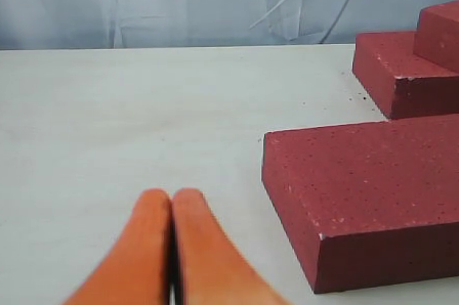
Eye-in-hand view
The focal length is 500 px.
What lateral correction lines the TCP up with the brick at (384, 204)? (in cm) 14.0 centimetres right.
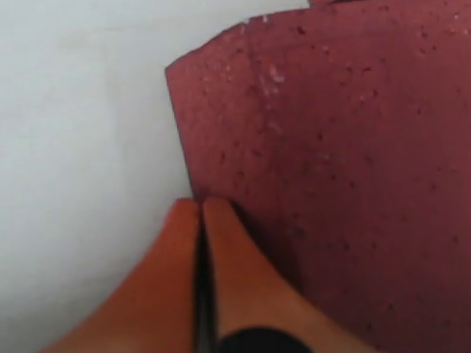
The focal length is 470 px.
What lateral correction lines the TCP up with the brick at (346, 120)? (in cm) 3.1 centimetres right.
